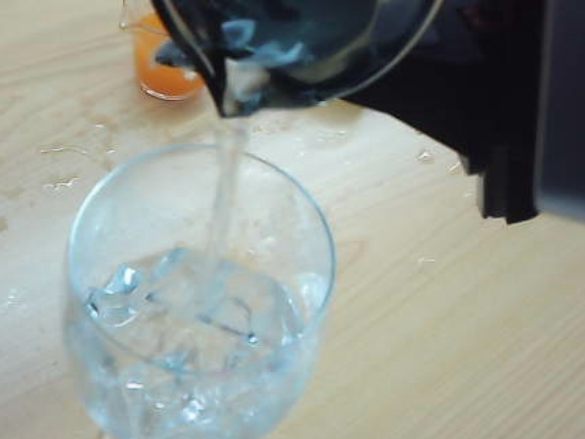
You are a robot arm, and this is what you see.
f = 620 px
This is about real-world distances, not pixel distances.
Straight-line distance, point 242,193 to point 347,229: 72 millimeters.
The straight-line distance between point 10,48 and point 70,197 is 135 millimeters.
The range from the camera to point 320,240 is 393 millimeters.
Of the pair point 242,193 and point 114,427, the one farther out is point 242,193.
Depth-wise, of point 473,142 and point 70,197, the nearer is point 473,142.
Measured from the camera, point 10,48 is 436 millimeters away.
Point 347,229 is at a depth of 406 millimeters.
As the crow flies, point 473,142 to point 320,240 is 237 millimeters.
